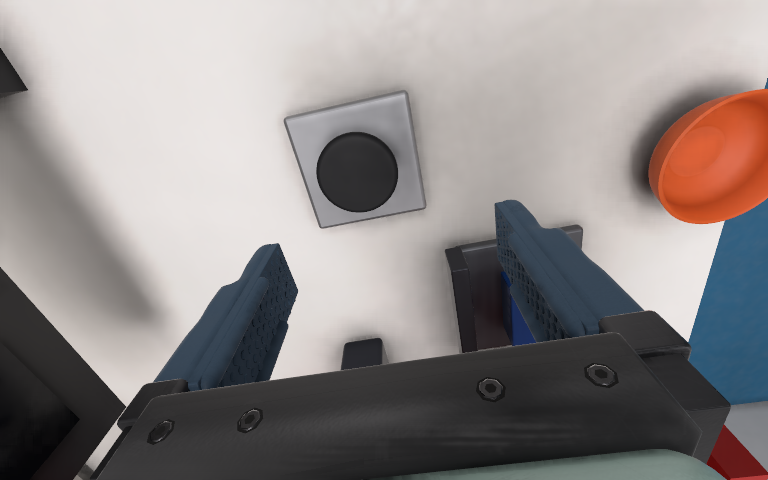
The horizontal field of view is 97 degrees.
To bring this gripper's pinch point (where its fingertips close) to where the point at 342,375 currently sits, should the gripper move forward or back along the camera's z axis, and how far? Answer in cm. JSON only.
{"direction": "back", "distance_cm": 8.7}

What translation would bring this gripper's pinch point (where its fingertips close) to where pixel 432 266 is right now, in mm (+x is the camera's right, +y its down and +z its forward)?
(51, 25, 218)

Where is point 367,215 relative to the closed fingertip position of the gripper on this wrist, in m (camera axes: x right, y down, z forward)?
(-0.019, -0.029, 0.178)

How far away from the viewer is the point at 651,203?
33.6cm

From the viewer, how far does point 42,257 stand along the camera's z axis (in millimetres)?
367

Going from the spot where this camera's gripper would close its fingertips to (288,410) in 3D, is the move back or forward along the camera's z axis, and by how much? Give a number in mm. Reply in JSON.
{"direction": "back", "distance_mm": 92}

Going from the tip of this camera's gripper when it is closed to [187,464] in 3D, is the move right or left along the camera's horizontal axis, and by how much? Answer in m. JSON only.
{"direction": "left", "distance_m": 0.035}

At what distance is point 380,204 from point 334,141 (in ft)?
0.216

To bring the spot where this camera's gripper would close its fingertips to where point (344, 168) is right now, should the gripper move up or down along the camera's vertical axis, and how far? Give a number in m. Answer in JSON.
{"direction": "up", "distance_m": 0.064}

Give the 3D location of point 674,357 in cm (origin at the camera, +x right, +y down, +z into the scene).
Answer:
(5.7, 2.3, 6.6)

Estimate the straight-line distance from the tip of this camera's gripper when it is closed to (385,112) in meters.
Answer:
0.173

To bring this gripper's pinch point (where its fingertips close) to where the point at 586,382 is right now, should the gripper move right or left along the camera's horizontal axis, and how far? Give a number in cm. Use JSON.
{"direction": "right", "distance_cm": 3.0}

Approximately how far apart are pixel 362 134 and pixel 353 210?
0.217 ft

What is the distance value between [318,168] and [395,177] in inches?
2.56

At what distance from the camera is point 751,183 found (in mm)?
296

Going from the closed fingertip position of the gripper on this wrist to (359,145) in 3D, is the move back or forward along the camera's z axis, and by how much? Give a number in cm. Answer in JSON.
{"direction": "forward", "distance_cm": 12.0}

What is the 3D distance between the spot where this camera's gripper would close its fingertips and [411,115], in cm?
17.6

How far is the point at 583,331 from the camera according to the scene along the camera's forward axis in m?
0.077

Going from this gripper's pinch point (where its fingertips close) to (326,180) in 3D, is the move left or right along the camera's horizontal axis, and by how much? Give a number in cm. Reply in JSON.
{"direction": "left", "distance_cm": 5.1}

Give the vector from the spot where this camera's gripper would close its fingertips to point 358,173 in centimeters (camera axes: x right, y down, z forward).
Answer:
(-2.4, -6.0, 13.1)
